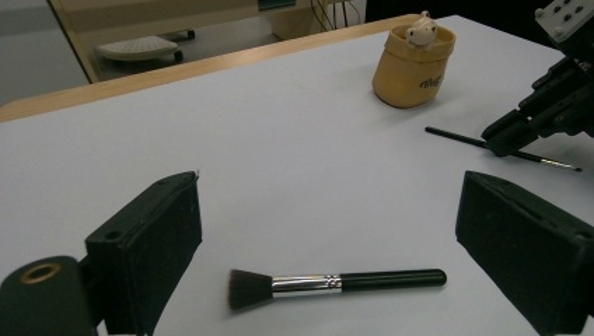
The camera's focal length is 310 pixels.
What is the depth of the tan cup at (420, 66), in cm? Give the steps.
True size ~ 7.5 cm
Edge pixels: (382, 54), (444, 75)
Apparent size = sqrt((444 - 382)**2 + (75 - 54)**2) = 65 px
Depth = focal length * true size / apparent size = 310 * 7.5 / 65 = 35.8 cm
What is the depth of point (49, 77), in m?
1.162
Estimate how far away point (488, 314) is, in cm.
19.6
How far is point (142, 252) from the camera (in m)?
0.065
